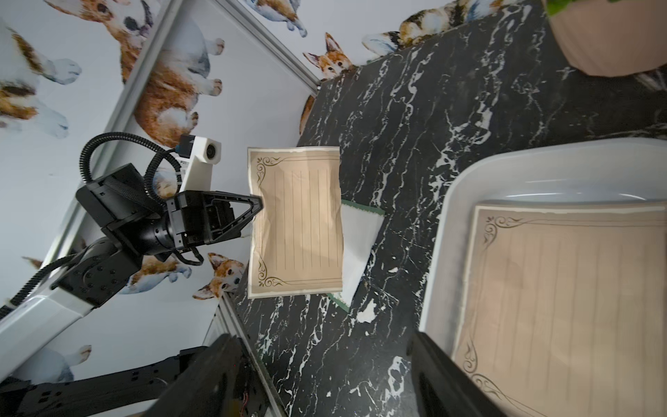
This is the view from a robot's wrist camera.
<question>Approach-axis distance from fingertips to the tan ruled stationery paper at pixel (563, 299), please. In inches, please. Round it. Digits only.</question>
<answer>4</answer>
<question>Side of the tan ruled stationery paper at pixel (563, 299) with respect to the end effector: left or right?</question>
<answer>right</answer>
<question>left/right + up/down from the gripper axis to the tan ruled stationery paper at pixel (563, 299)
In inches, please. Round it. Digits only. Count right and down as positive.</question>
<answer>[8, 3]</answer>
